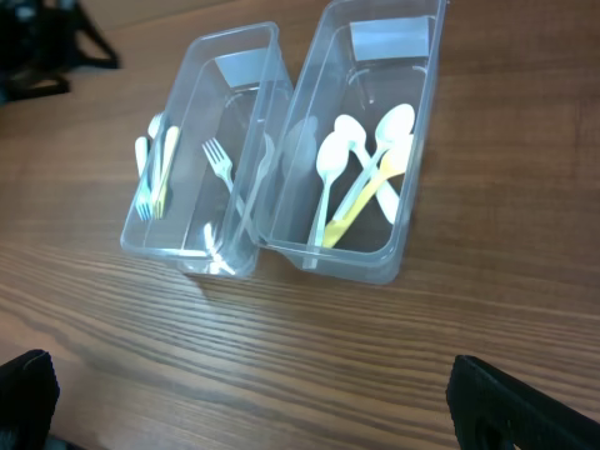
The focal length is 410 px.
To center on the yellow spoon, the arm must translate right.
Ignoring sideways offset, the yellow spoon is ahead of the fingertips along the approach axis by 0.361 meters.
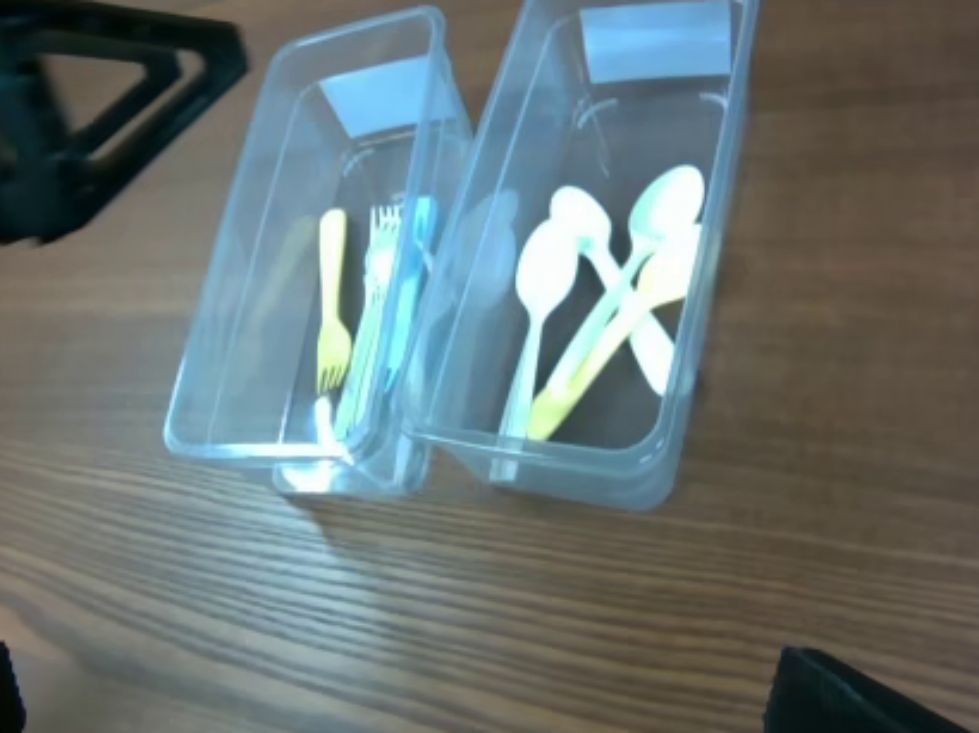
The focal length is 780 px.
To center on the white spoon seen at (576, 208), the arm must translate right.
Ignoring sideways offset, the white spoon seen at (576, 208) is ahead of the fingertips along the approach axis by 0.421 meters.
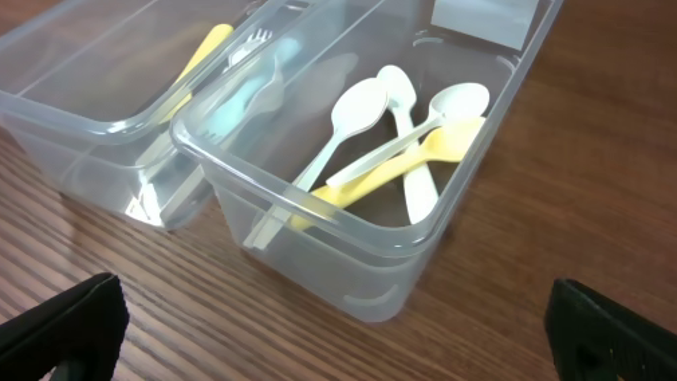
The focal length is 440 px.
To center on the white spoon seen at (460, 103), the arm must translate right.
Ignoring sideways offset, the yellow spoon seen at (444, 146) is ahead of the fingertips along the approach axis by 0.202 meters.
